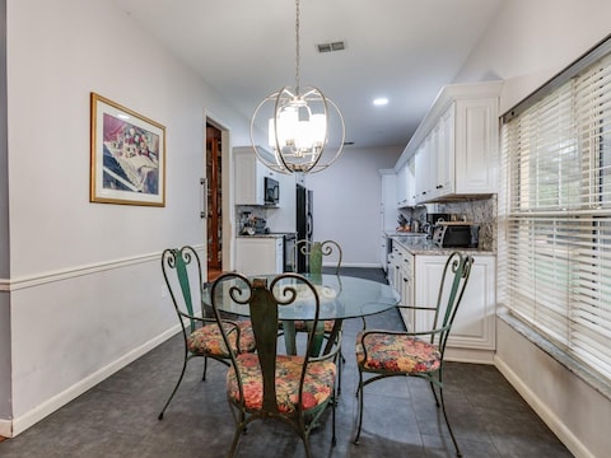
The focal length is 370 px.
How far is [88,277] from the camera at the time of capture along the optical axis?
2.38m

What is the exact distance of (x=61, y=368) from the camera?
2.16 meters

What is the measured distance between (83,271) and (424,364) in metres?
2.14

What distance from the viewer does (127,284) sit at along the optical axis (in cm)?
281

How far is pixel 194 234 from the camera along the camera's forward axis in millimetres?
3877

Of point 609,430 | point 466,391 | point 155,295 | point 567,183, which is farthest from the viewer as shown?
point 155,295

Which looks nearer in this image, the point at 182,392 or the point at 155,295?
the point at 182,392

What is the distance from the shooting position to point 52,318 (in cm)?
210

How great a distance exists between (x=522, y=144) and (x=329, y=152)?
576 centimetres

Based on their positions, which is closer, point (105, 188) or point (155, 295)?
point (105, 188)

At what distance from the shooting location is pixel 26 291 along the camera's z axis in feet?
6.28

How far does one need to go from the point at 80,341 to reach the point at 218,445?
1.19 metres

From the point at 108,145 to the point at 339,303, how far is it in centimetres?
198

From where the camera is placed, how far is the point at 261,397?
1504 millimetres

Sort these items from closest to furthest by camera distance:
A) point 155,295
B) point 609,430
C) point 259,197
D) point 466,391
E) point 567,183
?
point 609,430, point 567,183, point 466,391, point 155,295, point 259,197

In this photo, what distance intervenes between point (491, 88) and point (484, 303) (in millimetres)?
1673

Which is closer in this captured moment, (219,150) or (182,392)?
(182,392)

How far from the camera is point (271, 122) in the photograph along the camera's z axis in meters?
2.56

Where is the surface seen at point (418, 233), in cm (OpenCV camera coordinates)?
(181, 7, 607)

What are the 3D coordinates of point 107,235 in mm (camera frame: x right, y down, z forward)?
(-1445, 51, 2583)

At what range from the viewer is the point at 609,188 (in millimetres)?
1772

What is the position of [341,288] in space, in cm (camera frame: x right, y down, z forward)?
(23, 38, 237)

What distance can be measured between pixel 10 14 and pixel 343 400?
9.41ft
